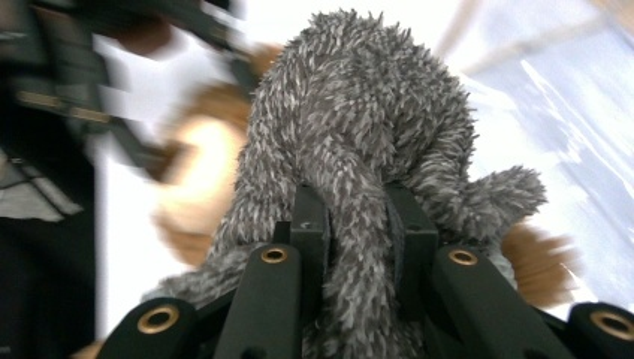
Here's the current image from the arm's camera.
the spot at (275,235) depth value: 3 inches
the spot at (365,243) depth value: 3 inches
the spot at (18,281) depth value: 11 inches
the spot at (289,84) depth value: 5 inches
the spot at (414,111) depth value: 4 inches
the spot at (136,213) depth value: 11 inches
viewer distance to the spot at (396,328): 3 inches
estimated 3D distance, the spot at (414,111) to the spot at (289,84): 2 inches
